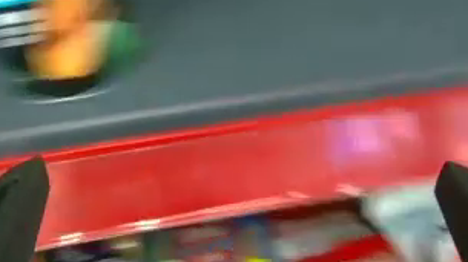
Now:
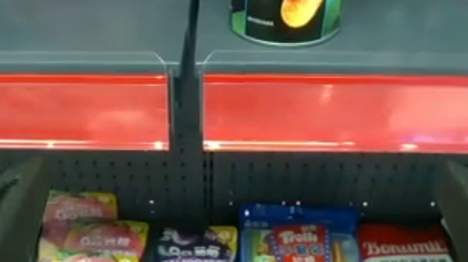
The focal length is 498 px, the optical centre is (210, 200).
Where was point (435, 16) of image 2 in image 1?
[255, 24]
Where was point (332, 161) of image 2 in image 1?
hidden
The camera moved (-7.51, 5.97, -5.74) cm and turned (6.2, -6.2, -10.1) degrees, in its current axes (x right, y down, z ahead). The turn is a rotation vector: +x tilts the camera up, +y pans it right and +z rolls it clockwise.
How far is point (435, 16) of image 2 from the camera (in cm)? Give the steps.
In image 1: (255, 24)
Lens distortion: small
With the camera's turn undone = (255, 24) rotated by (-6.2, 6.2, 10.1) degrees = (333, 95)
Parallax in x = 333 - 435 = -102 px
Pixels from centre = 333 - 210 = 123 px
Depth = (focal length · move right - pixels from centre · move ahead) / parallax = (498 · (-7.51) - 123 · (-5.74)) / (-102) = (-3739.98 - (-706.02)) / (-102) = -3033.96 / (-102) = 29.7 cm
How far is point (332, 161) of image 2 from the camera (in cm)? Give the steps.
In image 1: hidden, so can't triangulate
Depth by eye ≈ 66.7 cm
